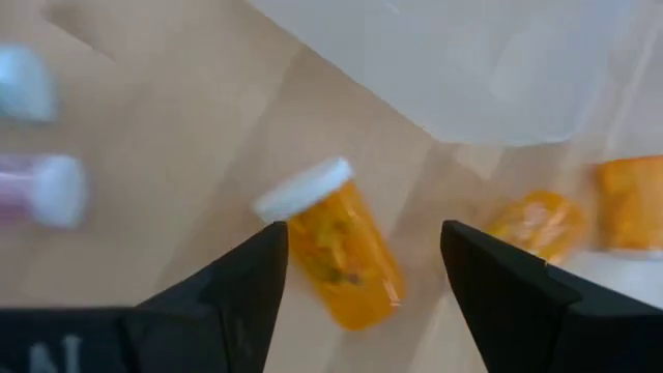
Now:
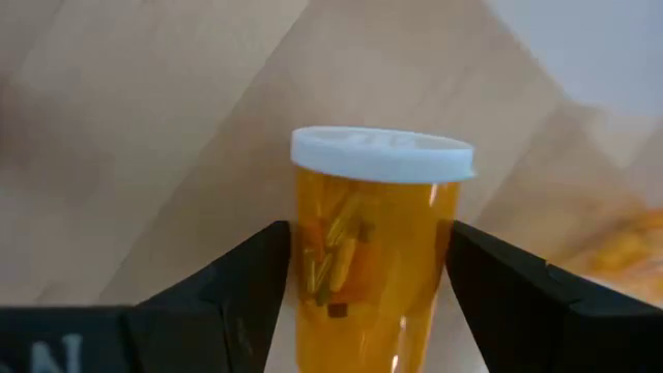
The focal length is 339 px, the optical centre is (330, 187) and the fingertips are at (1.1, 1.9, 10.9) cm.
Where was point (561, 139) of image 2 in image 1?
[440, 165]
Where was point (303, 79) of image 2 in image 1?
[267, 149]
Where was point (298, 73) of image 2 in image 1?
[264, 146]
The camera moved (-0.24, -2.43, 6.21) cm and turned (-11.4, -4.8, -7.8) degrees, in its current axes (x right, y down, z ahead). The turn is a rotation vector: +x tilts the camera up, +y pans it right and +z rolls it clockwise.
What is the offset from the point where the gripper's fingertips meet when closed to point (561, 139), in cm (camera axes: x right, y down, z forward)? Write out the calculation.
Same point in image 1: (440, 165)
Lens distortion: small
Corrected for the turn = (440, 165) rotated by (11.4, 4.8, 7.8) degrees = (483, 112)
Disparity in x = 483 - 561 = -78 px
Pixels from centre = 483 - 330 = 153 px
Depth = (focal length * move right - pixels from centre * move ahead) / disparity = (339 * (-0.24) - 153 * 6.21) / (-78) = (-81.36 - 950.13) / (-78) = -1031.49 / (-78) = 13.2 cm
Right of the camera = (x - centre x) * depth / focal length = (561 - 330) * 13.2 / 339 = 9.0 cm
Down from the camera = (y - centre y) * depth / focal length = (139 - 187) * 13.2 / 339 = -1.9 cm
From the fingertips = (right, down, depth) - fingertips = (9.0, -1.9, 13.2) - (1.1, 1.9, 10.9) = (7.9, -3.8, 2.3) cm
Between the fingers? no
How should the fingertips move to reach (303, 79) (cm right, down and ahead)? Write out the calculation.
Same point in image 1: (267, 149)
Lens distortion: small
Corrected for the turn = (267, 149) rotated by (11.4, 4.8, 7.8) degrees = (304, 73)
Disparity in y = 73 - 79 = -6 px, too small to triangulate
Estimated depth ~ 9.8 cm
Right of the camera = (x - centre x) * depth / focal length = (303 - 330) * 9.8 / 339 = -0.8 cm
Down from the camera = (y - centre y) * depth / focal length = (79 - 187) * 9.8 / 339 = -3.1 cm
From the fingertips = (right, down, depth) - fingertips = (-0.8, -3.1, 9.8) - (1.1, 1.9, 10.9) = (-1.9, -5.0, -1.1) cm
Between the fingers? no
